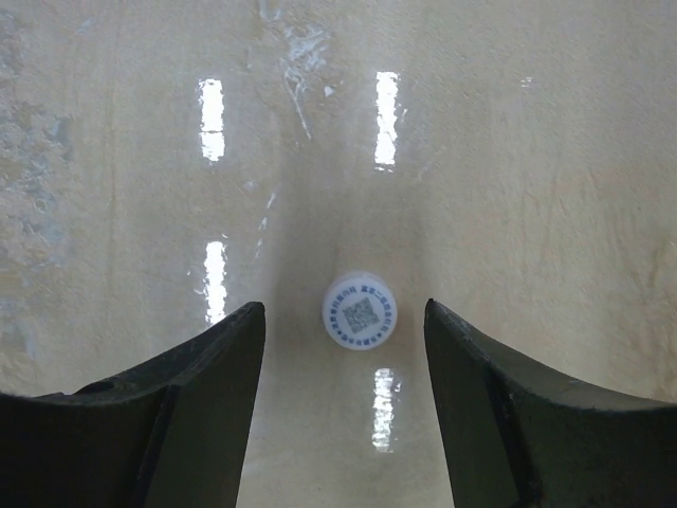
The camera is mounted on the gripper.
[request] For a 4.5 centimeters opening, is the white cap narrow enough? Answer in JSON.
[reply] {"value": true}
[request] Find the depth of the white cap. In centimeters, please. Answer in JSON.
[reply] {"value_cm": 16.1}
